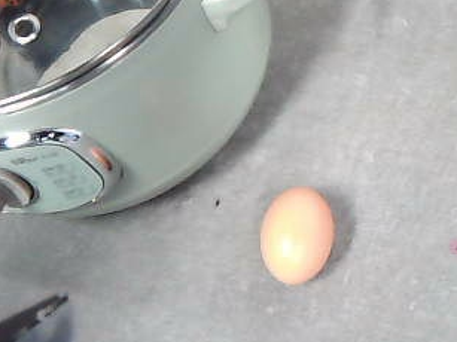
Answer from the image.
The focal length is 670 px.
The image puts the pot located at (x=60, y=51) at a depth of 20 in.
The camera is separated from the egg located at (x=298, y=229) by 15 in.
